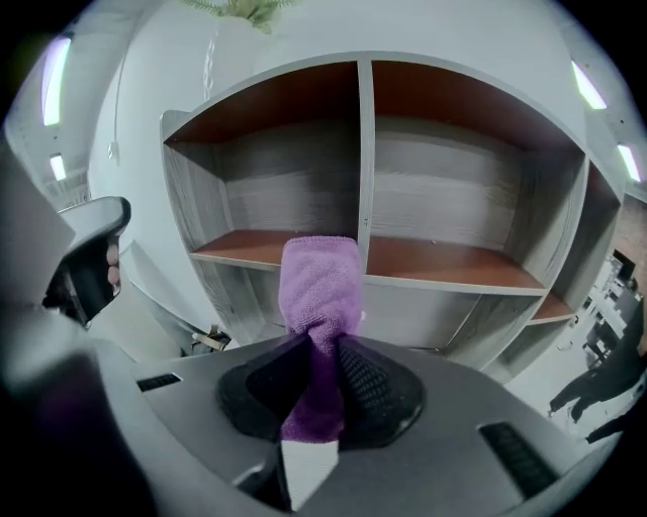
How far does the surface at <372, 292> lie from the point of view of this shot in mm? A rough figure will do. 356 mm
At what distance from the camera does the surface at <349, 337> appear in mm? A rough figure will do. 100 mm
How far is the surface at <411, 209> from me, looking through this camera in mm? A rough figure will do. 237 mm
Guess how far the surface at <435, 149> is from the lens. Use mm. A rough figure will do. 181 mm
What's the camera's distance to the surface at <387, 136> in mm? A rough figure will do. 192 mm
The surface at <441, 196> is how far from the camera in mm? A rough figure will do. 213 mm
